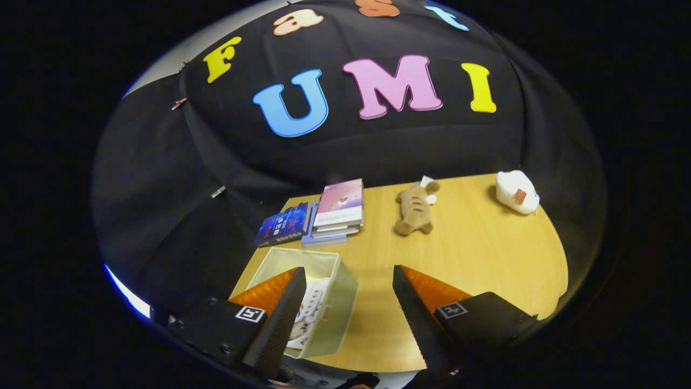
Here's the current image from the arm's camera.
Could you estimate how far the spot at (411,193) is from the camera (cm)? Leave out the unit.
60.1

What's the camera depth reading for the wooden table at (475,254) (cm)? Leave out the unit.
38.3

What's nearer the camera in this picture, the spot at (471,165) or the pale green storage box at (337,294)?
pale green storage box at (337,294)

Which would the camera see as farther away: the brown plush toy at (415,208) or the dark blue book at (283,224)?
dark blue book

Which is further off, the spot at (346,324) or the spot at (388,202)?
spot at (388,202)

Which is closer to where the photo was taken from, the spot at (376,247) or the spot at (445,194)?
spot at (376,247)

